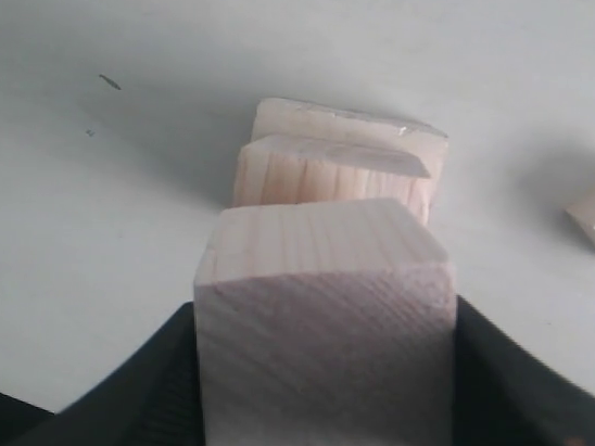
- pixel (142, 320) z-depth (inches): 13
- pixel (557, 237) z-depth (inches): 11
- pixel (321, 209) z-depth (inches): 5
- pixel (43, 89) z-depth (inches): 12
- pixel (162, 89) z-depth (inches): 12
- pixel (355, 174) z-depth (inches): 6
